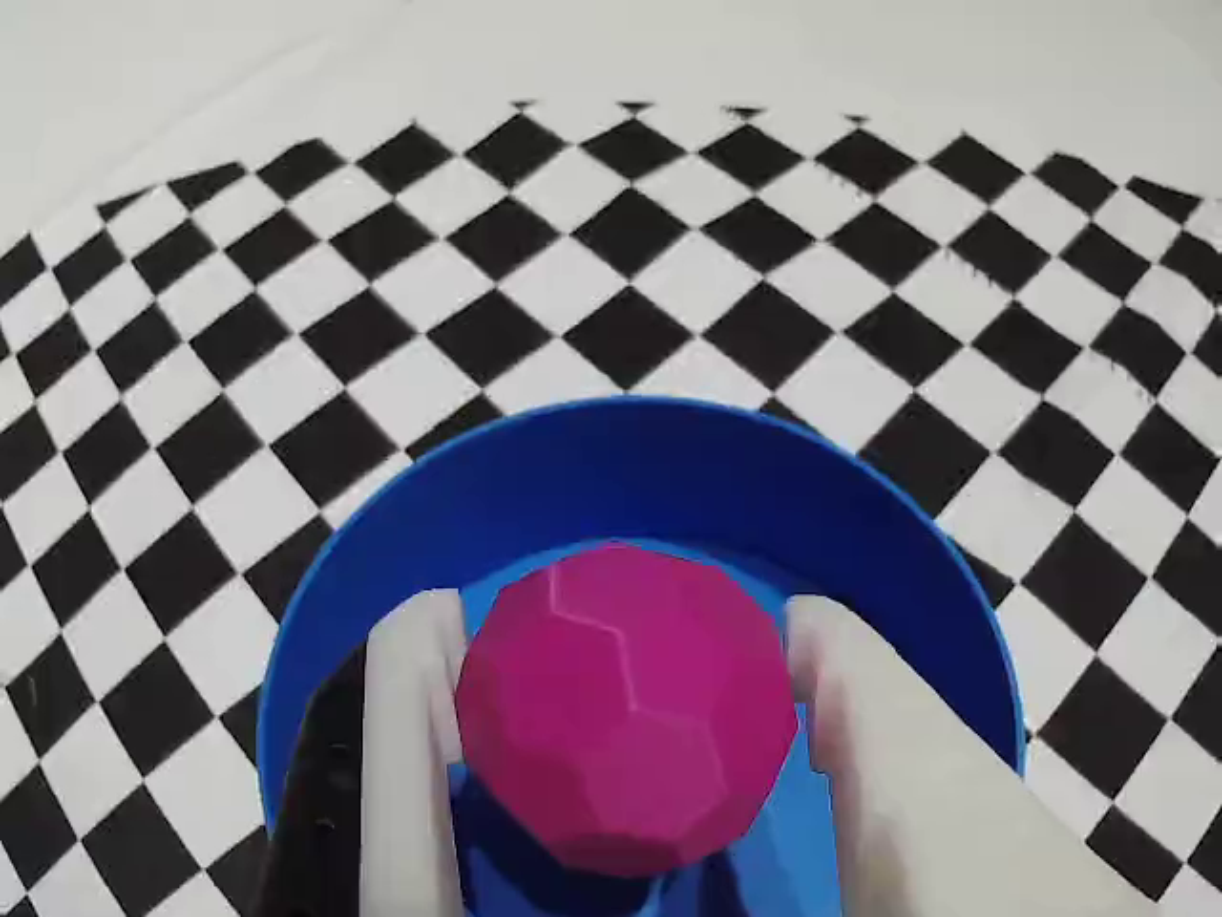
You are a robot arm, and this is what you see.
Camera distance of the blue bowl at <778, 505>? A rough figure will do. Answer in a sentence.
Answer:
The estimated depth of the blue bowl at <778, 505> from the camera is 167 millimeters.
